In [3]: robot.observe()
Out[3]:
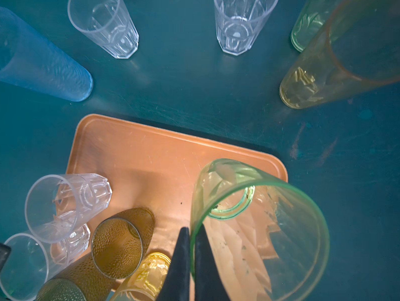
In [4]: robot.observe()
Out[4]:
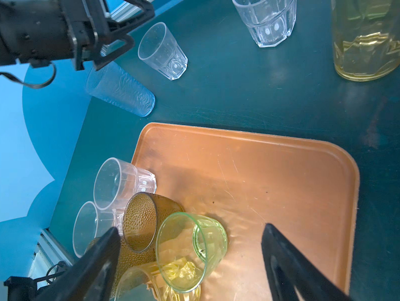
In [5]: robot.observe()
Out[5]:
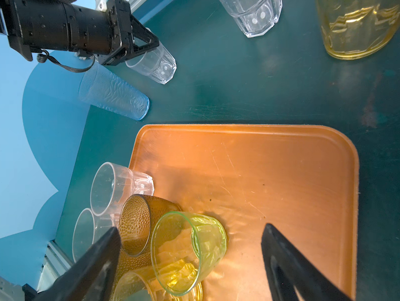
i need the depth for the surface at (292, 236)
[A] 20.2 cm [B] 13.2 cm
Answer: [A]
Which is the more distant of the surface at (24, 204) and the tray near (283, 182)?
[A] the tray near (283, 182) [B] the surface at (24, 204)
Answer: [B]
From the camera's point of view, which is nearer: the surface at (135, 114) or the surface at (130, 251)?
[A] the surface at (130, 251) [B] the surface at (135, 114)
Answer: [A]
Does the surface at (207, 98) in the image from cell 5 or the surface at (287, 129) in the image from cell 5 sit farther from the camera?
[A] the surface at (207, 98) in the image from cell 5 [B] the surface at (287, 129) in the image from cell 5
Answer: [A]
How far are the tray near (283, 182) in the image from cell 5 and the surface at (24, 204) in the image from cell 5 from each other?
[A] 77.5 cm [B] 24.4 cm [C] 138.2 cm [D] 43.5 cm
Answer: [A]
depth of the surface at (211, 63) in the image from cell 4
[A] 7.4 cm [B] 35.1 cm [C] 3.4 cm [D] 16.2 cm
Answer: [B]
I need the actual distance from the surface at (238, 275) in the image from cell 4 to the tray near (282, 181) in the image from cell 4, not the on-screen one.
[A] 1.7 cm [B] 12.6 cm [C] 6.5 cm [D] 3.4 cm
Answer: [B]
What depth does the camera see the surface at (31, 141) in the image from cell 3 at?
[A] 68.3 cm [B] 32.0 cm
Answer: [B]
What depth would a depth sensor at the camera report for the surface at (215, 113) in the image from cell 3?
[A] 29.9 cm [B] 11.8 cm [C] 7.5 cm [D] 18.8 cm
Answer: [A]
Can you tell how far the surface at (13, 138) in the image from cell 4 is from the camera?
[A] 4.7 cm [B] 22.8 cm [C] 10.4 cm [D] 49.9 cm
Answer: [D]
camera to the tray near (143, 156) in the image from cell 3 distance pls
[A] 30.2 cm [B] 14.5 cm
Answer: [A]
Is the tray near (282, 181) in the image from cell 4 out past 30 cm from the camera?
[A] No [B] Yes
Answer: [A]
